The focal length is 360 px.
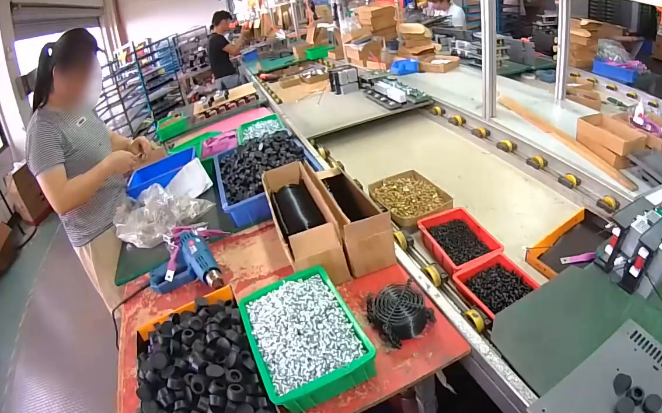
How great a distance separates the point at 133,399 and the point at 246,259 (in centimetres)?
43.5

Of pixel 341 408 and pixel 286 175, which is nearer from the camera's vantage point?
pixel 341 408

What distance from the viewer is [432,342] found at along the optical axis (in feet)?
1.83

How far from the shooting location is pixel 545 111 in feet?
4.35

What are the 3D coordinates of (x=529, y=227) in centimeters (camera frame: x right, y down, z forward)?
(51.2, 5.4, 82.8)

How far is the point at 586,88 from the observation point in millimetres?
1515

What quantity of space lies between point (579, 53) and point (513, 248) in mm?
1770

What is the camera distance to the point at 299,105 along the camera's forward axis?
1.72m

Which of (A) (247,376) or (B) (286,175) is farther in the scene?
(B) (286,175)

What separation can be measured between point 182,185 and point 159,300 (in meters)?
0.49

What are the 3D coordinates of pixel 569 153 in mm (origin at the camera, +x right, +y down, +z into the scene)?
(729, -174, 925)

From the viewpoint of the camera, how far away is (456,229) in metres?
0.84

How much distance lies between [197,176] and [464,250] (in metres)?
0.88

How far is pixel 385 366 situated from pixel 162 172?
1063mm

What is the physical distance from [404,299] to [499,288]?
0.694 feet

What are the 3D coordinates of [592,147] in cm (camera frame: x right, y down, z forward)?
(79.8, -19.8, 88.3)

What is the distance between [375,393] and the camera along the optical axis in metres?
0.51

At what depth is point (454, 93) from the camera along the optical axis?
149.4 centimetres

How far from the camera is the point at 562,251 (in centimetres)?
73.1

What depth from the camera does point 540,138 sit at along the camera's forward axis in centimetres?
103.4
